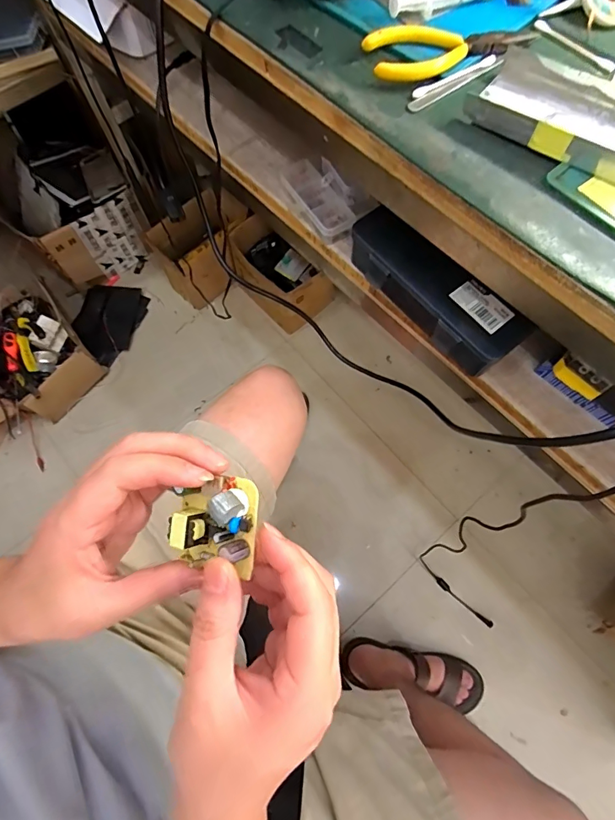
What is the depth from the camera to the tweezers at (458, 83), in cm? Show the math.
Opposite edges: (408, 110), (501, 59)
Real size across the view: about 7.7 cm
Size in pixels = sqrt((501 - 408)^2 + (110 - 59)^2) = 106 px
Focal length: about 420 px
Distance = focal length * real size / size in pixels = 420 * 7.7 / 106 = 30.5 cm
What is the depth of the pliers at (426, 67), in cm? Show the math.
Opposite edges: (360, 48), (472, 48)
Real size across the view: about 8.2 cm
Size in pixels = 472 - 360 = 112 px
Distance = focal length * real size / size in pixels = 420 * 8.2 / 112 = 30.7 cm
